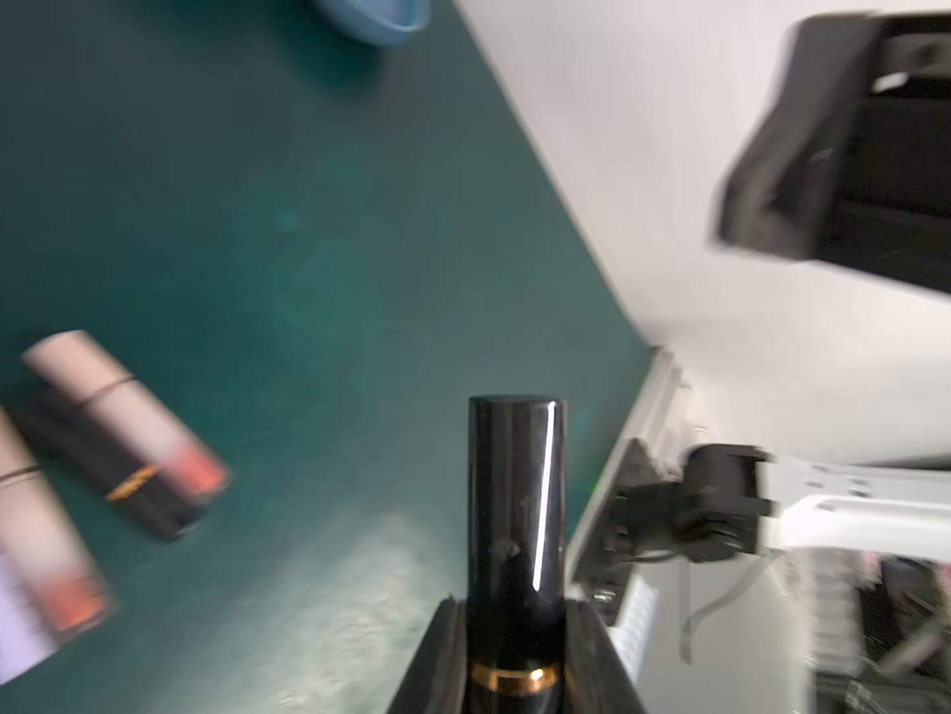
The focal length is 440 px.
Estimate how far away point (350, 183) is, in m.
0.34
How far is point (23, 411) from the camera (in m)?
0.18
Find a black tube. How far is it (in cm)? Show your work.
Pixel: (518, 525)
Edges: (468, 589), (563, 590)
Size in the image = sqrt((563 - 468)^2 + (590 - 589)^2) = 95 px
True size ≈ 1.8 cm
Distance = focal length * true size / size in the image = 440 * 1.8 / 95 = 8.3 cm
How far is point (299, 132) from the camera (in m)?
0.32
